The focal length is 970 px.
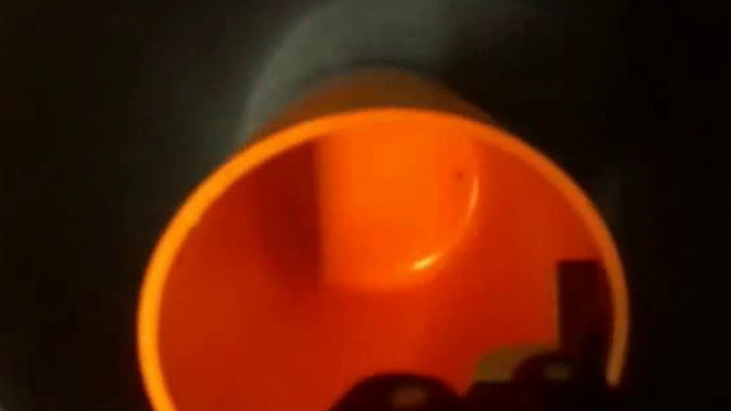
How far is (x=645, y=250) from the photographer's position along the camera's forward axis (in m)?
0.213

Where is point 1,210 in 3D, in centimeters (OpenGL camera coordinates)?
(-6.7, -0.1, -19.8)

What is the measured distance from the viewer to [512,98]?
230 millimetres

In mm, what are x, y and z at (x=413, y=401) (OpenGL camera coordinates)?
(6, -24, -118)

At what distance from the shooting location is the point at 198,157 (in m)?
0.236

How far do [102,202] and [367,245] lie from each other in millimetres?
61

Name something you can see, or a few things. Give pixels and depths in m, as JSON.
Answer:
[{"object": "cup", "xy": [397, 197], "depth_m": 0.238}]

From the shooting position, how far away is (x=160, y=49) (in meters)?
0.219

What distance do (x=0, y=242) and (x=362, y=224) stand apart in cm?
7.9

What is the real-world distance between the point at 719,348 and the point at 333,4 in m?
0.117

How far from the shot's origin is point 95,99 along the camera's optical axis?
0.210 m

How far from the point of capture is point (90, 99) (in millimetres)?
210

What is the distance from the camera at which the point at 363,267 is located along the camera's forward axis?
0.797ft

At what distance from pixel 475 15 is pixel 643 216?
0.201 feet

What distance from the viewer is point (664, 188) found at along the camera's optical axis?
0.211 meters
